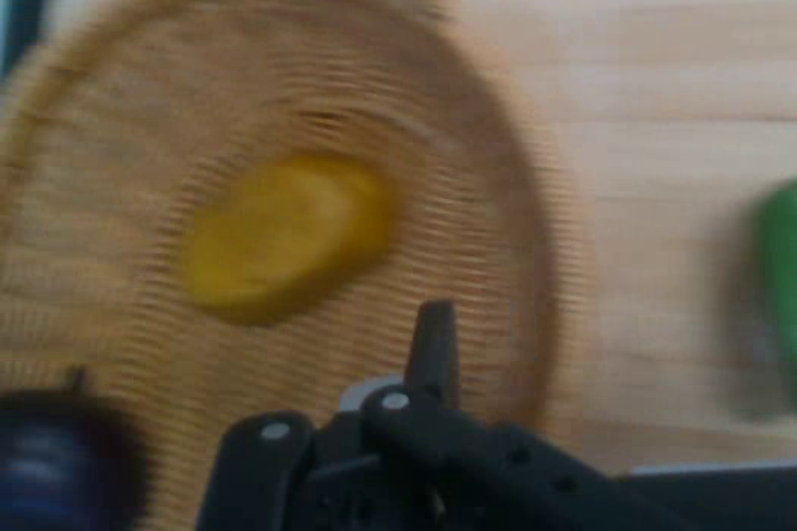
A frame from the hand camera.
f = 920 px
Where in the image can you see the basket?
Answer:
137,105
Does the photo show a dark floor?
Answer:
No.
